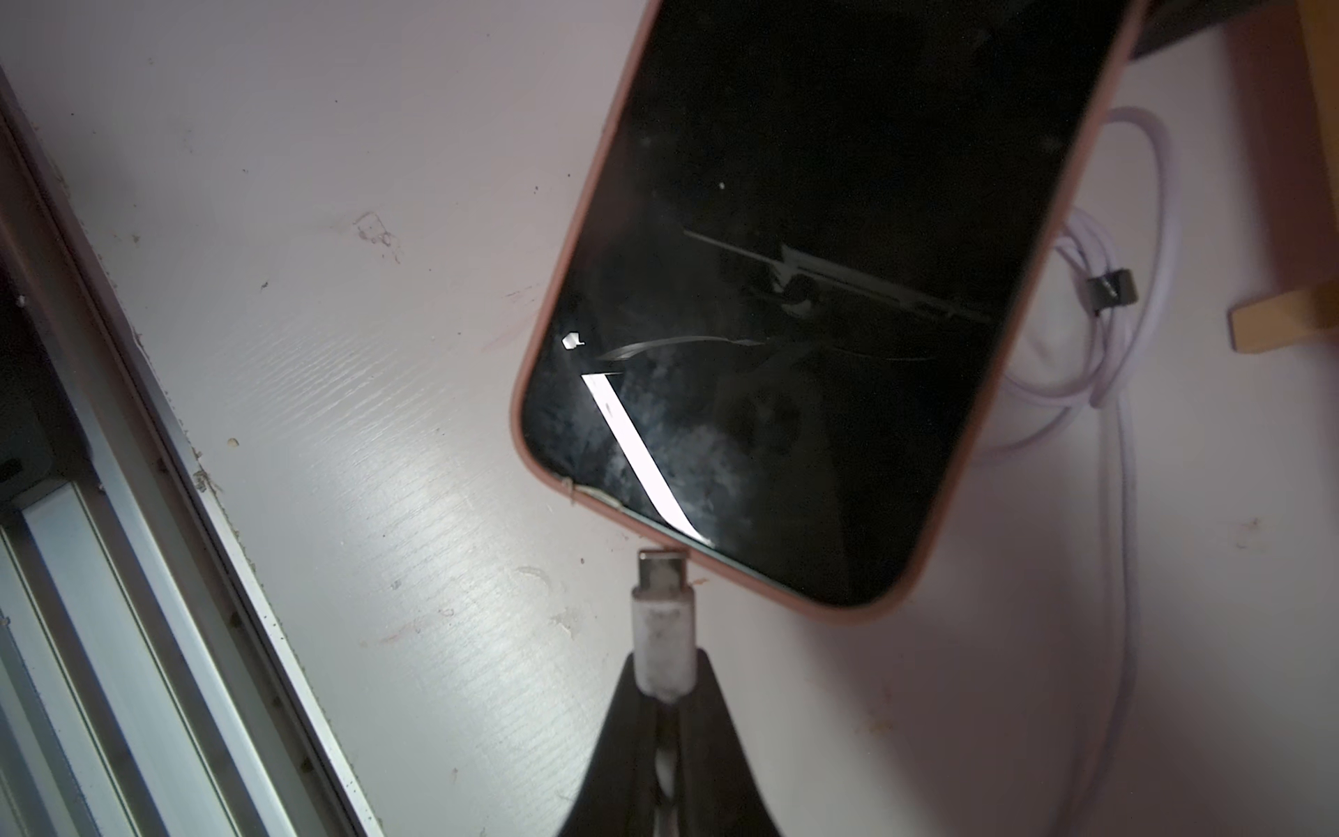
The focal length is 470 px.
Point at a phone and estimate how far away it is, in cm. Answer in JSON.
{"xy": [834, 176], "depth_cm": 7.8}
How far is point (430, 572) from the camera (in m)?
0.188
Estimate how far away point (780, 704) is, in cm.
18.7
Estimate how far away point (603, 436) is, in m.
0.086
